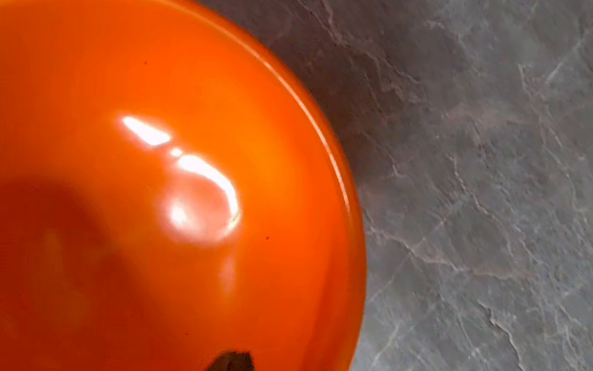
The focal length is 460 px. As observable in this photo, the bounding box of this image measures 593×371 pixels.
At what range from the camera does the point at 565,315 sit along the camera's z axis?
0.483 ft

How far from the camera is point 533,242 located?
145 mm

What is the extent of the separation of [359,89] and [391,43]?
18 millimetres

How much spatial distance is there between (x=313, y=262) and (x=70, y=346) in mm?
78

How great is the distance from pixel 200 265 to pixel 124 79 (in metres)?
0.056

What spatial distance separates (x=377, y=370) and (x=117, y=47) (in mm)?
121

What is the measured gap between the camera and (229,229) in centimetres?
15.4

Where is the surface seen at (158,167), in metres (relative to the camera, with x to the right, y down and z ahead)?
(-0.038, -0.006, 0.154)

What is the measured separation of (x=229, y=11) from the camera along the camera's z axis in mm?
153

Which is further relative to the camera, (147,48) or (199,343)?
(199,343)

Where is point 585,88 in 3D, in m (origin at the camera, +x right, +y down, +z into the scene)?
(0.095, -0.029, 0.132)

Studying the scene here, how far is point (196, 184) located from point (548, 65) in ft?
0.381

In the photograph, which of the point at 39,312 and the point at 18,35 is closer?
the point at 18,35

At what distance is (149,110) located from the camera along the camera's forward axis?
14.5 cm

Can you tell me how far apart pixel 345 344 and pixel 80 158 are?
3.63 inches

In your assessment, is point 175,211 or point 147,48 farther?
point 175,211

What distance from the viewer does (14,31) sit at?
129 millimetres

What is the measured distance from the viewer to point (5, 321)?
0.530 ft

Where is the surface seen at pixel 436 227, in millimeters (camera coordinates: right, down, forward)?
(47, 13, 151)

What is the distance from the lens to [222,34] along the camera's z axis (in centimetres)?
10.8

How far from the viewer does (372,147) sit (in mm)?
151
